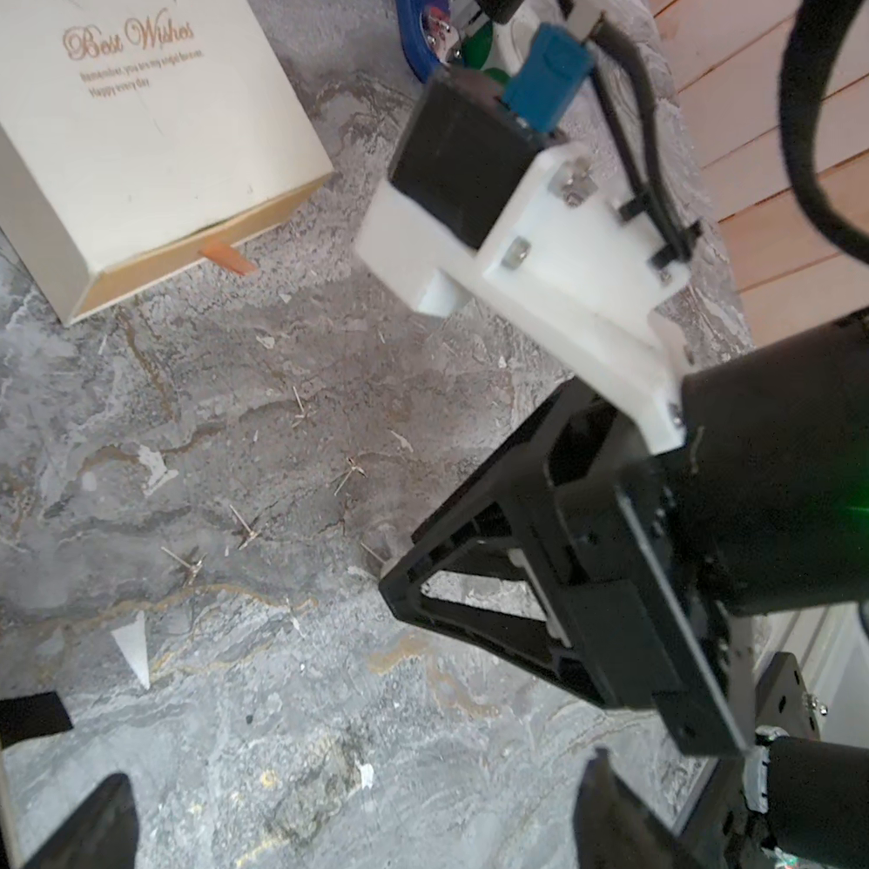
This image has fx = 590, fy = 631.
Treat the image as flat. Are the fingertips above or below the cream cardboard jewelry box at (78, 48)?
below

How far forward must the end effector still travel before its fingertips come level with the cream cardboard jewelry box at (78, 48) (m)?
0.111 m

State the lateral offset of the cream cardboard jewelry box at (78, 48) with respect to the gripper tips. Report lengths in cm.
6.9 cm left

